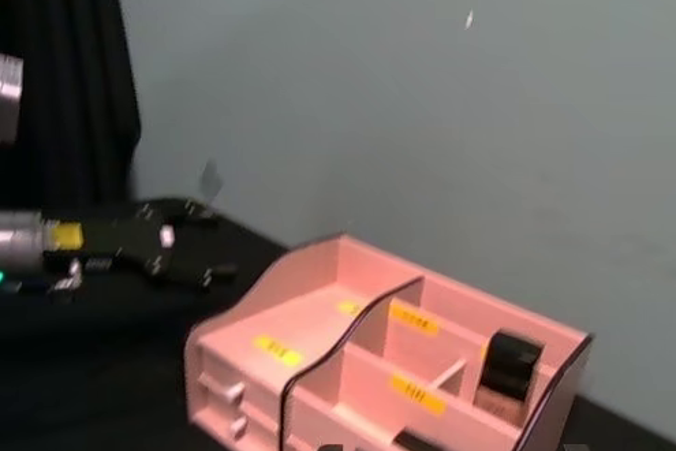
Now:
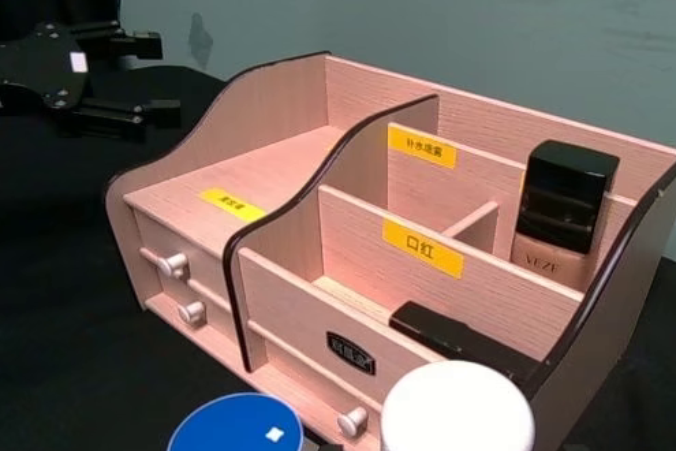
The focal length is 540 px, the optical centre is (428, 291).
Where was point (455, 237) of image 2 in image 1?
[438, 387]
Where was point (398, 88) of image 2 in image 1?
[394, 266]
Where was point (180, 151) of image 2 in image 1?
[238, 307]
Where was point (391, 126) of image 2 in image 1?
[393, 301]
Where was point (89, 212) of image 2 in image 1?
[132, 336]
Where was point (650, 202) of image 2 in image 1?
[562, 374]
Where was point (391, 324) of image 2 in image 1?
[393, 445]
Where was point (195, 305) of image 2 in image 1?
[240, 422]
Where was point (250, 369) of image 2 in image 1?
out of view
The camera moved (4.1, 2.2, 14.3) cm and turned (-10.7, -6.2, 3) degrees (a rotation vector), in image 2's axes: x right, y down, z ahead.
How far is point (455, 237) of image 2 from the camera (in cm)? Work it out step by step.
Match in image 1: (438, 387)
Lens distortion: small
Without the rotation = (438, 387) rotated by (10.7, 6.2, -3) degrees = (499, 283)
Shift in y = 283 - 237 = 46 px
Pixels from centre = 283 - 291 = -8 px
Depth = (focal length * move down - pixels from centre * move ahead) / shift = (540 * 2.2 - (-8) * 14.3) / 46 = (1188 - (-114.4)) / 46 = 1302.4 / 46 = 28.3 cm
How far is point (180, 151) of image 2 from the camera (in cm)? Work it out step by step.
Match in image 1: (238, 307)
Lens distortion: small
Without the rotation = (238, 307) rotated by (10.7, 6.2, -3) degrees = (298, 215)
Shift in x = 298 - 180 = 118 px
Pixels from centre = 298 - 428 = -130 px
Depth = (focal length * move right - pixels from centre * move ahead) / shift = (540 * 4.1 - (-130) * 14.3) / 118 = (2214 - (-1859)) / 118 = 4073 / 118 = 34.5 cm
